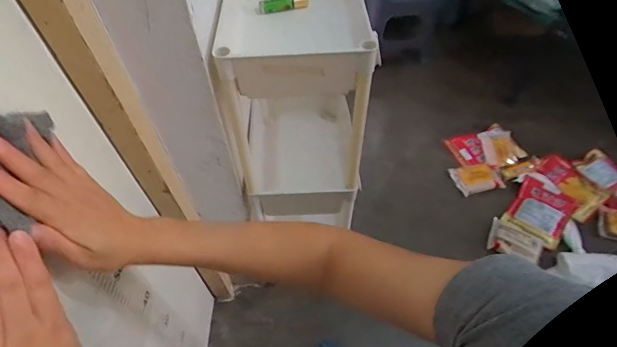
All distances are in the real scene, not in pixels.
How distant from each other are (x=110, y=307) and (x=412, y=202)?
2.937ft

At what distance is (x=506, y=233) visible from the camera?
110.4cm

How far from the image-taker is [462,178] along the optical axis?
1.241 m

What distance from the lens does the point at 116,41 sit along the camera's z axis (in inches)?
15.42

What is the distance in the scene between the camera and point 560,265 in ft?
3.421

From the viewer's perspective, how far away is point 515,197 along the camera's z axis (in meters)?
1.233

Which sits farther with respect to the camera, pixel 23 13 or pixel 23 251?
pixel 23 13

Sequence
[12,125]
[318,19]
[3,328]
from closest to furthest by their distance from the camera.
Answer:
[3,328] < [12,125] < [318,19]

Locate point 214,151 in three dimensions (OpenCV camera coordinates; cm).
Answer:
(-14.1, -3.3, 55.6)

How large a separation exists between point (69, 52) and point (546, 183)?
4.477ft

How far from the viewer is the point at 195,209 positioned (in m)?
0.676

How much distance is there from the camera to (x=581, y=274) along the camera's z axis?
1018 millimetres

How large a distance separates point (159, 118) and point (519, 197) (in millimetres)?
1173

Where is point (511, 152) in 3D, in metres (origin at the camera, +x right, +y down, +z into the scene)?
(0.729, -0.077, 1.342)

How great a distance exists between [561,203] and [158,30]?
1.282m

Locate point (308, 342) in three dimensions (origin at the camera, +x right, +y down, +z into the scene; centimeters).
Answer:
(-0.1, 41.9, 92.2)

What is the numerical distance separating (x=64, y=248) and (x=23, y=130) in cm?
9.9

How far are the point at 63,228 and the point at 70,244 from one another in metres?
0.015

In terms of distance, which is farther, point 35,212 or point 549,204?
point 549,204

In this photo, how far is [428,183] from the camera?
1.180 meters

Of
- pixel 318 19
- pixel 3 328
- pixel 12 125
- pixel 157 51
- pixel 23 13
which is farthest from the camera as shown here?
pixel 318 19

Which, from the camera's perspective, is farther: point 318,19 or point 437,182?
point 437,182

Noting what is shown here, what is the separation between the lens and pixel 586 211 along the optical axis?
121.0 centimetres
